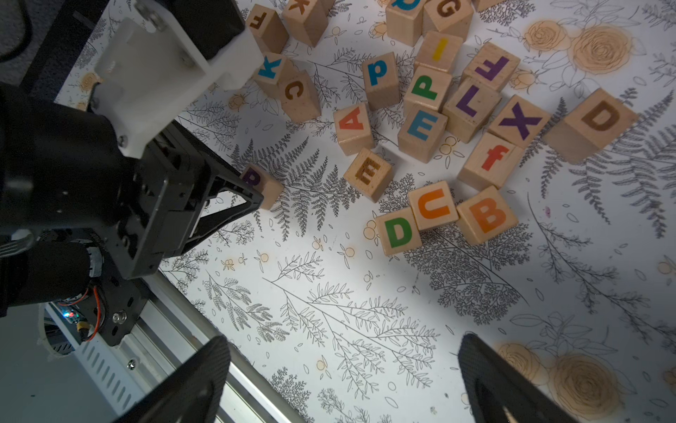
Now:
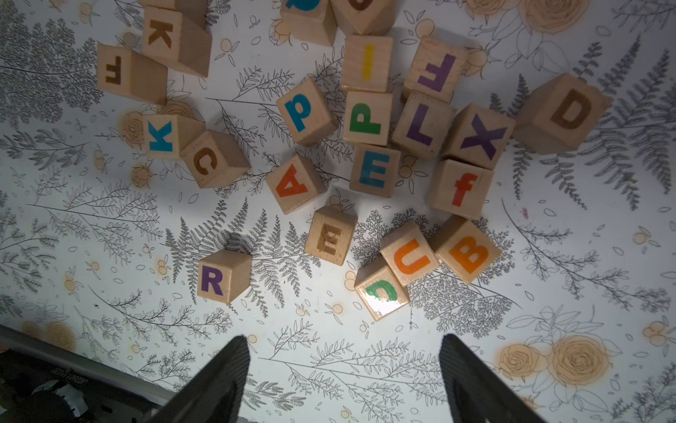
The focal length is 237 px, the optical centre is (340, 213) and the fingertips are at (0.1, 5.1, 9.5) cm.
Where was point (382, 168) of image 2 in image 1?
[429, 125]
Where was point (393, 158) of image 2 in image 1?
[440, 120]
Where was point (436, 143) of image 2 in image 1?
[479, 117]
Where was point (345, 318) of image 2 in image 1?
[354, 263]
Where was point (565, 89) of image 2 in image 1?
[597, 99]
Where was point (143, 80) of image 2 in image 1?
[272, 34]
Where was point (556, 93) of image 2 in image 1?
[588, 101]
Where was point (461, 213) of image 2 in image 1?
[488, 177]
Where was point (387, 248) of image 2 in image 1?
[415, 191]
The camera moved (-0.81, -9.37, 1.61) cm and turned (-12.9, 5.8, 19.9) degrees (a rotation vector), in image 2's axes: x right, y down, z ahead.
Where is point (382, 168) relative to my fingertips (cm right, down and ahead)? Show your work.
Match in image 1: (429, 125)
Lens distortion: small
Without the rotation = (429, 125) rotated by (12.9, -5.8, -19.9) degrees = (365, 37)
Disparity in y = 37 − 168 = -131 px
Pixels from centre = 37 − 213 = -176 px
Depth = (focal length × move down − pixels from centre × move ahead) ÷ disparity = (237 × (-9.37) − (-176) × 1.61) ÷ (-131) = (-2220.69 − (-283.36)) ÷ (-131) = -1937.33 ÷ (-131) = 14.8 cm
Right of the camera ≈ 2.6 cm
Down from the camera ≈ -2.6 cm
From the fingertips = (right, down, depth) − fingertips = (2.6, -2.6, 14.8) − (0.1, 5.1, 9.5) = (2.5, -7.7, 5.3) cm
Would the fingertips close on that exact spot? no
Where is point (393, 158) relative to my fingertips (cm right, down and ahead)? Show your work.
Match in image 1: (440, 120)
Lens distortion: small
Without the rotation = (440, 120) rotated by (12.9, -5.8, -19.9) degrees = (374, 27)
Disparity in y = 27 − 158 = -131 px
Pixels from centre = 27 − 213 = -186 px
Depth = (focal length × move down − pixels from centre × move ahead) ÷ disparity = (237 × (-9.37) − (-186) × 1.61) ÷ (-131) = (-2220.69 − (-299.46)) ÷ (-131) = -1921.23 ÷ (-131) = 14.7 cm
Right of the camera ≈ 3.2 cm
Down from the camera ≈ -3.2 cm
From the fingertips = (right, down, depth) − fingertips = (3.2, -3.2, 14.7) − (0.1, 5.1, 9.5) = (3.1, -8.3, 5.2) cm
Would the fingertips close on that exact spot? no
